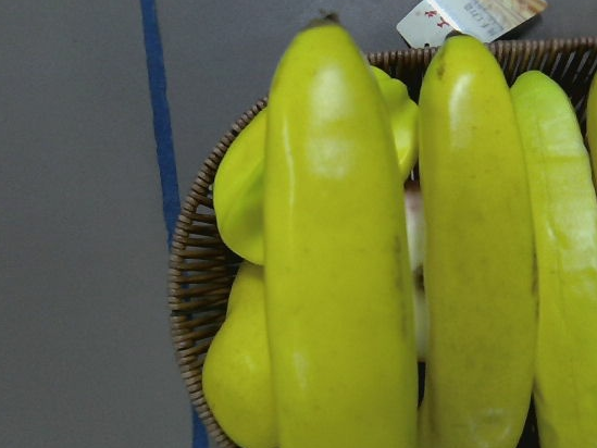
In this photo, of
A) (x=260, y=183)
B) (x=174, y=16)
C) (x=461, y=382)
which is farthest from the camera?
(x=174, y=16)

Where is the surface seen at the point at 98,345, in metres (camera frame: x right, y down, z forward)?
(-0.114, 0.069, 0.288)

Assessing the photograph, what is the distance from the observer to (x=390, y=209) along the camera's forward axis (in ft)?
0.51

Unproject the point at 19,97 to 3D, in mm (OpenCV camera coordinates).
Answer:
(-162, -73, 291)

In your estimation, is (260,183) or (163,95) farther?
(163,95)

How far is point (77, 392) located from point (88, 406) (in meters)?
0.01

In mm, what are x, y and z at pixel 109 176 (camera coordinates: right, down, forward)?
(-108, -27, 288)

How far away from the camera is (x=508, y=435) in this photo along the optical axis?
0.568 ft

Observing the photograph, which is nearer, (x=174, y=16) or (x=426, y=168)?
(x=426, y=168)

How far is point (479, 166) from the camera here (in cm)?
16.8

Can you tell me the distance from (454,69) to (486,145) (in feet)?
0.10

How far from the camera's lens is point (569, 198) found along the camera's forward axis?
0.19 m

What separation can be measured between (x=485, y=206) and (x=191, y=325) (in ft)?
0.49

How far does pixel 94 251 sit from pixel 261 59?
14.5 centimetres

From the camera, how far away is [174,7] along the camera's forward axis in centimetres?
28.7

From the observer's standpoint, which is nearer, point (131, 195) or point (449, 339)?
point (449, 339)

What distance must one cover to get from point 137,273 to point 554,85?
0.760 feet

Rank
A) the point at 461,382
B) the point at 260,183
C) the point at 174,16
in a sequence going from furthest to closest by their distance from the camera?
the point at 174,16
the point at 260,183
the point at 461,382

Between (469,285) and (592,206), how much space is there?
61 mm

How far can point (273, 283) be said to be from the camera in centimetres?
15.6

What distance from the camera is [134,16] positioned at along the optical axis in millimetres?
288

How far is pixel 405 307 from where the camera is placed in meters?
0.15

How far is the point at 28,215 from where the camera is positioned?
0.29m
